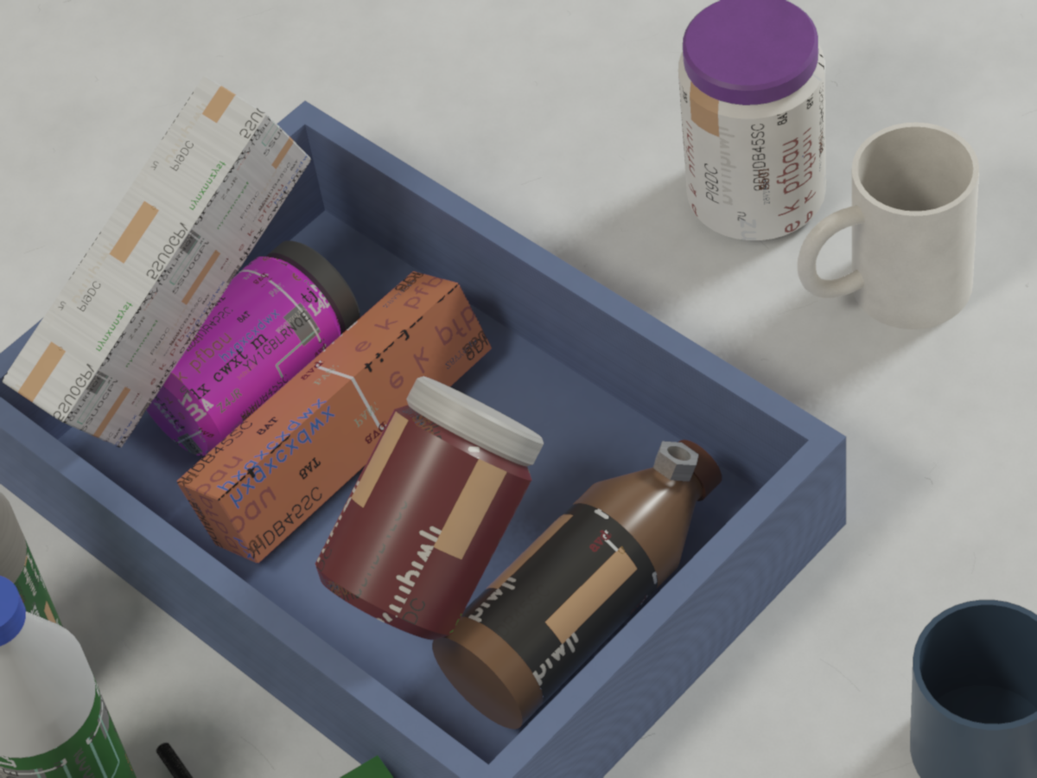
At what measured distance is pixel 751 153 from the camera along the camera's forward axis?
56.16 inches

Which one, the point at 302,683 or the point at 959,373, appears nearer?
the point at 302,683

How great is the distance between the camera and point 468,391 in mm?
1441

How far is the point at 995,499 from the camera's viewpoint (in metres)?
1.367

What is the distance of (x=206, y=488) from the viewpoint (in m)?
1.353

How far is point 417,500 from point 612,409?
8.43 inches

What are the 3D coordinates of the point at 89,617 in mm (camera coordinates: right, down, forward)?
(-222, 118, 1378)

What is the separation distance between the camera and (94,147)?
1586mm

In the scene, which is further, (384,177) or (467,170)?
(467,170)

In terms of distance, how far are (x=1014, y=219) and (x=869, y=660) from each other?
300 mm

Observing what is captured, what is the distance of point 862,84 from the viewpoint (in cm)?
155.6

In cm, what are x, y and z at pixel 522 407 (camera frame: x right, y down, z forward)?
(0.2, 1.0, 143.0)

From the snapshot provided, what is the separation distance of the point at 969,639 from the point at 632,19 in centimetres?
50.6

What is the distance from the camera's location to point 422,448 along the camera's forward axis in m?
1.239

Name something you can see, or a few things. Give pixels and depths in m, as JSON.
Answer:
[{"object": "bottle", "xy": [571, 590], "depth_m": 1.288}, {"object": "nut", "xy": [676, 461], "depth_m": 1.323}]

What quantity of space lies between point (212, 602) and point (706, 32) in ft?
1.322

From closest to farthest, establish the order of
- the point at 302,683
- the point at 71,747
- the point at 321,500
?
1. the point at 71,747
2. the point at 302,683
3. the point at 321,500

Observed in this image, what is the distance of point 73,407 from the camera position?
1.295m
